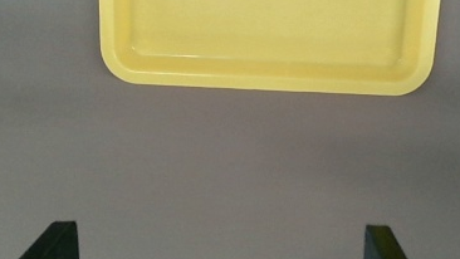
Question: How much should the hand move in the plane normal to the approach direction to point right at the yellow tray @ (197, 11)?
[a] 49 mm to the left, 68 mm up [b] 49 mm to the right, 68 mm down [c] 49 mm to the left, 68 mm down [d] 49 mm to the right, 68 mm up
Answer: a

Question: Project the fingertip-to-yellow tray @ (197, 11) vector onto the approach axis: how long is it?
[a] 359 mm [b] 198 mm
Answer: a

